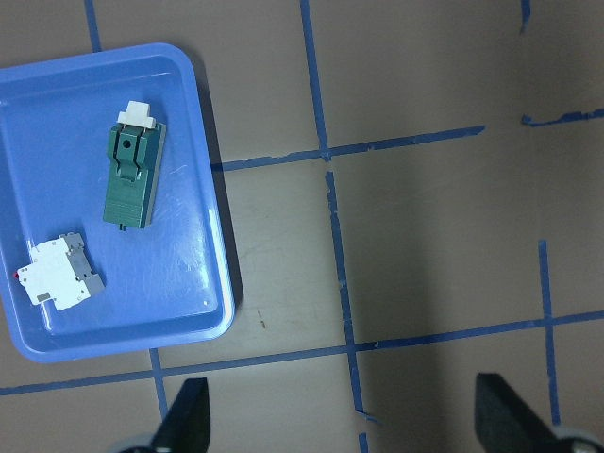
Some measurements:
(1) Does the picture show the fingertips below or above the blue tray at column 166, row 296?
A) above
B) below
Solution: B
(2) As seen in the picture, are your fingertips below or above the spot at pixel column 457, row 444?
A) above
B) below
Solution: A
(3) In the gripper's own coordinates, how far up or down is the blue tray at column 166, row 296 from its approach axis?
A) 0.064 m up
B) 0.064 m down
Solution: B
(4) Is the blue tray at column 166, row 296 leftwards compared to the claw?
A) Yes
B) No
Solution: A
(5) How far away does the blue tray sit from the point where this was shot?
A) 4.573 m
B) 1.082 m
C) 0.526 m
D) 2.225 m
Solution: C
